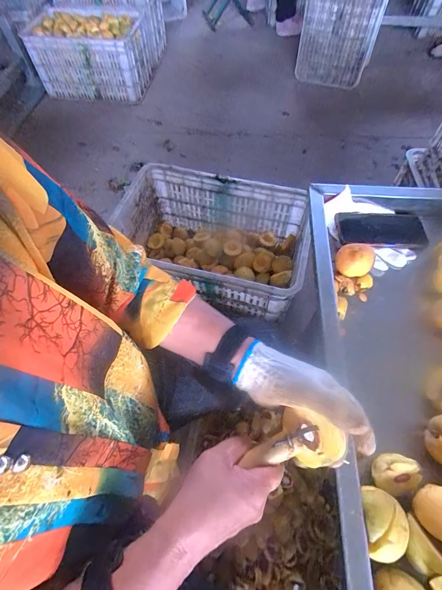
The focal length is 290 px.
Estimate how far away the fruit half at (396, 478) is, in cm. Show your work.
Endpoints: (371, 475), (422, 475)
Actual size ≈ 6.0 cm
Size in pixels = 422 - 371 = 51 px
Depth = focal length · actual size / size in pixels = 290 · 6.0 / 51 = 34.1 cm
